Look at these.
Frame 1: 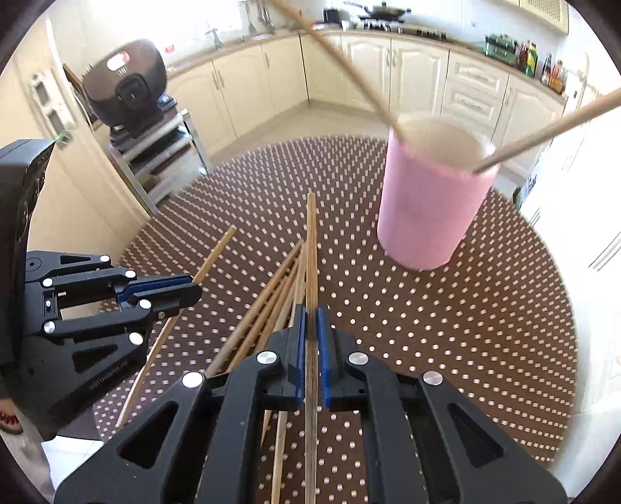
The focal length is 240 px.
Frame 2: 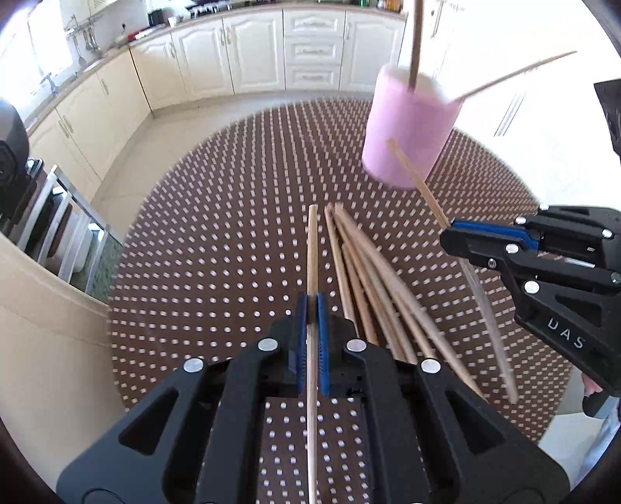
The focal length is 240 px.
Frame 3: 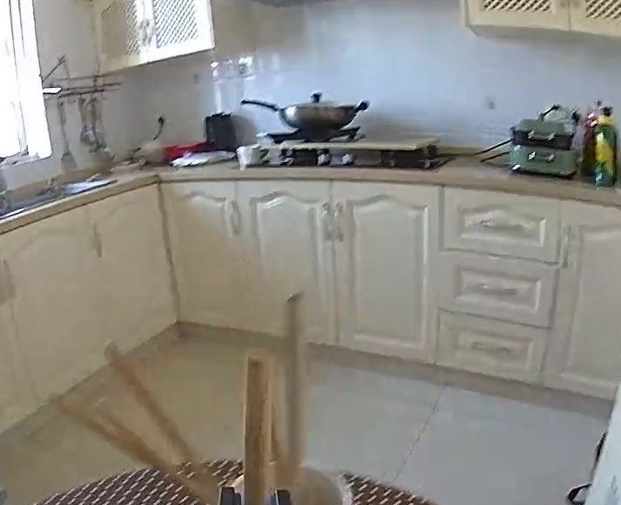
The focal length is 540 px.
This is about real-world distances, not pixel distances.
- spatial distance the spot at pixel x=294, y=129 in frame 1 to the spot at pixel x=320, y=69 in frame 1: 614 mm
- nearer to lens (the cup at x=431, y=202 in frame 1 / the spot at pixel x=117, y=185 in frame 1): the cup at x=431, y=202 in frame 1
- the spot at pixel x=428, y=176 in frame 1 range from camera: 128 mm
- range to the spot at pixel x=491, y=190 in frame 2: 251 mm
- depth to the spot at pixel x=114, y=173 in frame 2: 1182 mm
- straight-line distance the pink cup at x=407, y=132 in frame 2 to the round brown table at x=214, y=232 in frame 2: 201 mm
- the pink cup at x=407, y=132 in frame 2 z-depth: 192 mm
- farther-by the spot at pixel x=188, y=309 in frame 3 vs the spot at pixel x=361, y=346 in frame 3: 353 mm
